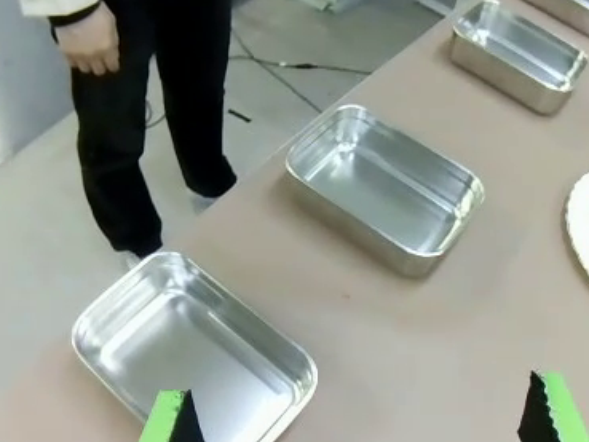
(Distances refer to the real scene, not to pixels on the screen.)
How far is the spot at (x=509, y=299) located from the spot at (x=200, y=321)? It's about 30.5 centimeters.
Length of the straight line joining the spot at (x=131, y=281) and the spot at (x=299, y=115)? The distance is about 150.8 centimeters.
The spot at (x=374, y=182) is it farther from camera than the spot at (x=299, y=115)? No.
